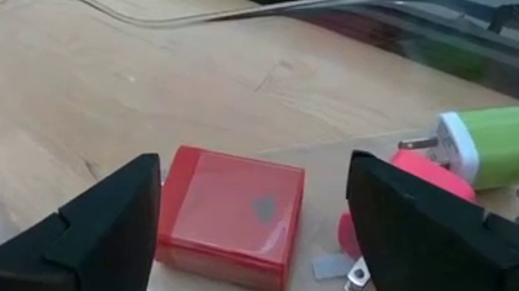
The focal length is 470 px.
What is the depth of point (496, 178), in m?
0.180
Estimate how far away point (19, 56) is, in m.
0.303
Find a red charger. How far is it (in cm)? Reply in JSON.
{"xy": [231, 195], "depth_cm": 18.7}
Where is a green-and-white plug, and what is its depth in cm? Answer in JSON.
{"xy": [487, 144], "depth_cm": 17.9}
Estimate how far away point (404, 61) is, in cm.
25.9
